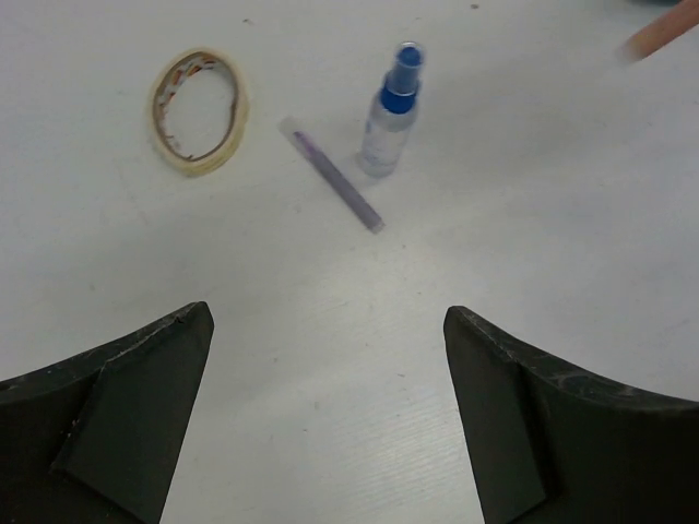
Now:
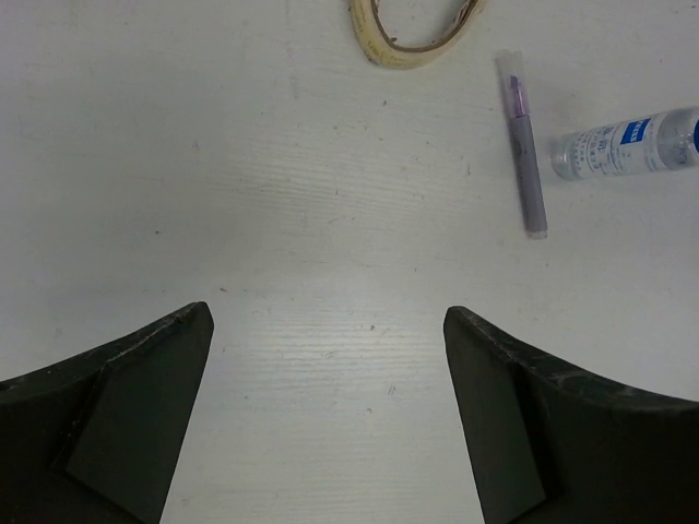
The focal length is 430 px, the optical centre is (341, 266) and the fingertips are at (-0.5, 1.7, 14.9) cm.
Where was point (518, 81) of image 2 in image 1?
[300, 133]
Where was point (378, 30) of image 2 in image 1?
[176, 156]
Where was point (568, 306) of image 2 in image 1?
[442, 270]
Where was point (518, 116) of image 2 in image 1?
[314, 155]
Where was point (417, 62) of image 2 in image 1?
[219, 160]
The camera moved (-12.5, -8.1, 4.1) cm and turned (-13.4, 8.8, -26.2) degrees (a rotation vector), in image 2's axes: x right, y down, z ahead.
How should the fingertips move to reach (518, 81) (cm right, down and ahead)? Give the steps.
In image 1: (300, 133)
Lens distortion: small
Without the rotation = (300, 133) rotated by (13.4, -8.8, 26.2) degrees = (322, -9)
Parallax in x = 322 − 518 = -196 px
Pixels from centre = 322 − 341 = -19 px
Depth = (focal length × move right − pixels from centre × move ahead) / parallax = (430 × (-12.5) − (-19) × 4.1) / (-196) = (-5375 − (-77.9)) / (-196) = -5297.1 / (-196) = 27.0 cm
Right of the camera = (x − centre x) × depth / focal length = (518 − 341) × 27.0 / 430 = 11.1 cm
Down from the camera = (y − centre y) × depth / focal length = (81 − 266) × 27.0 / 430 = -11.6 cm
Offset = (right, down, depth) − fingertips = (11.1, -11.6, 27.0) − (-0.5, 1.7, 14.9) = (11.6, -13.3, 12.1) cm
Is that point where the fingertips would close? no
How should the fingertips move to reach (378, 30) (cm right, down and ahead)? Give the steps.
In image 1: (176, 156)
Lens distortion: small
Without the rotation = (176, 156) rotated by (13.4, -8.8, 26.2) degrees = (178, -63)
Parallax in x = 178 − 378 = -200 px
Pixels from centre = 178 − 341 = -163 px
Depth = (focal length × move right − pixels from centre × move ahead) / parallax = (430 × (-12.5) − (-163) × 4.1) / (-200) = (-5375 − (-668.3)) / (-200) = -4706.7 / (-200) = 23.5 cm
Right of the camera ≈ 2.1 cm
Down from the camera ≈ -13.0 cm
Offset = (right, down, depth) − fingertips = (2.1, -13.0, 23.5) − (-0.5, 1.7, 14.9) = (2.6, -14.7, 8.6) cm
Is that point where the fingertips would close? no
